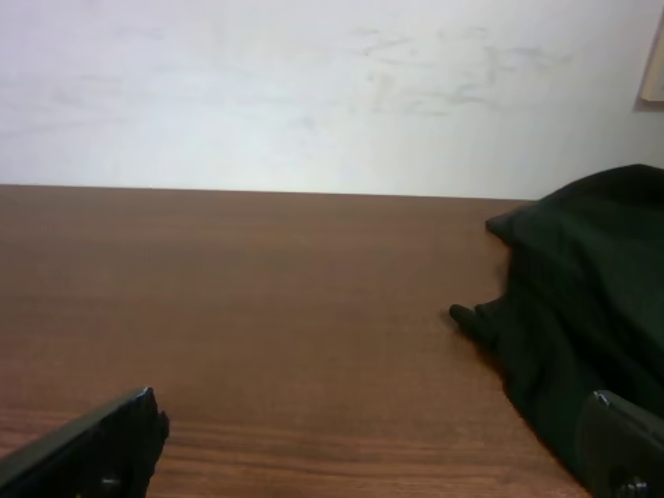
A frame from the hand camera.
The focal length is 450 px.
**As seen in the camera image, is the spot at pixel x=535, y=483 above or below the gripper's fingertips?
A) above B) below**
B

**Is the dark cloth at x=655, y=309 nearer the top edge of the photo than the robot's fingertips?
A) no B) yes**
B

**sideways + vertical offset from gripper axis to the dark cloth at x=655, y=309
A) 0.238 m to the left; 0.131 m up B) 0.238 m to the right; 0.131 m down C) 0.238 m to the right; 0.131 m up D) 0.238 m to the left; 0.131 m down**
B

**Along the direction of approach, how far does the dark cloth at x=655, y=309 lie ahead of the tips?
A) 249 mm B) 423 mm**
A

